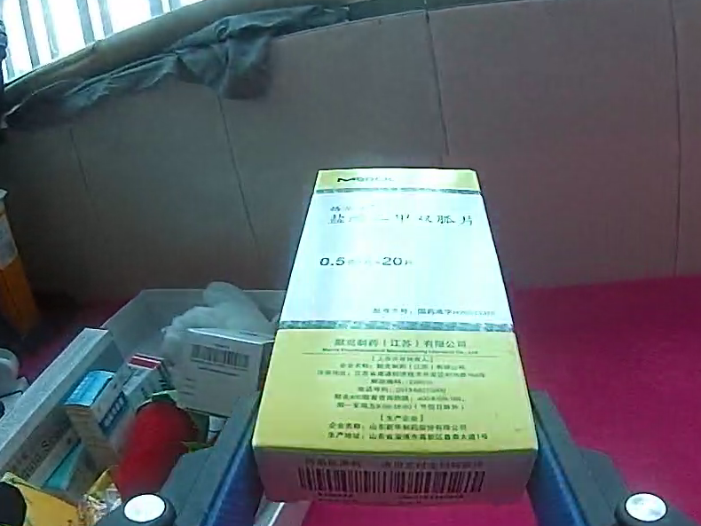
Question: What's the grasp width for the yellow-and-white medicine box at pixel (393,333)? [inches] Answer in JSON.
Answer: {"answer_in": 2.0}

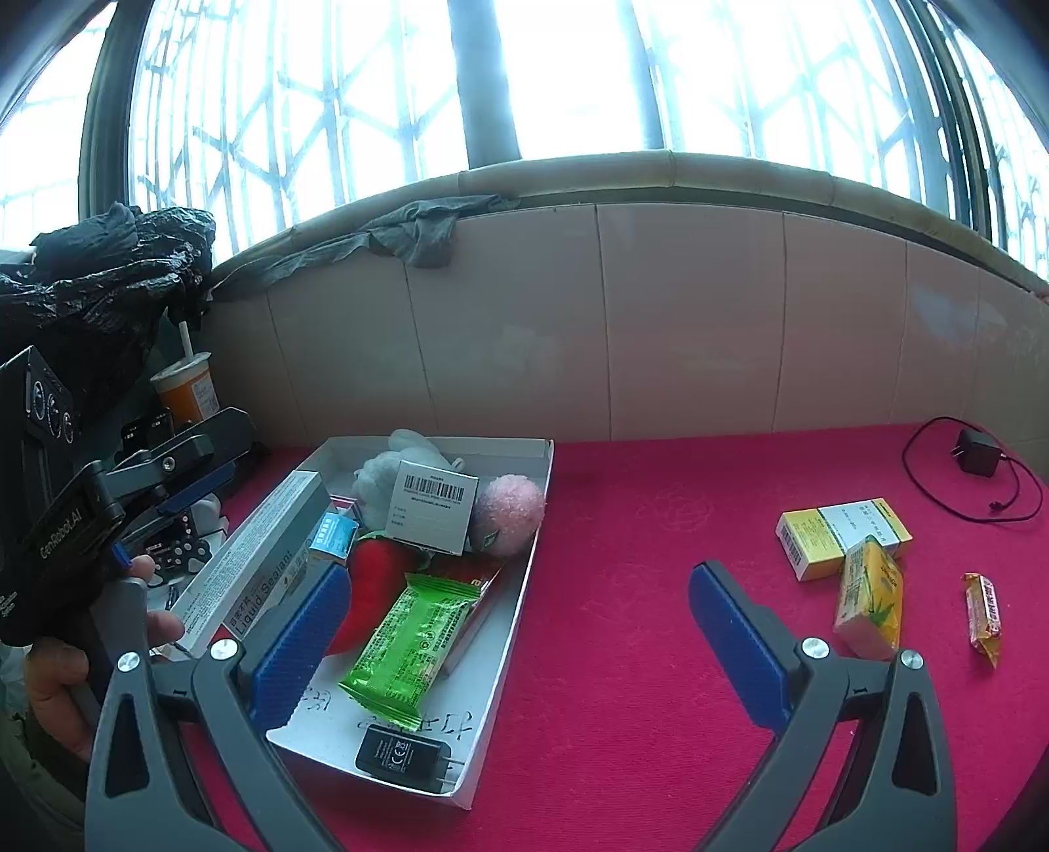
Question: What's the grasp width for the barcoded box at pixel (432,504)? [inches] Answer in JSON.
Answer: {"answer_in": 2.0}

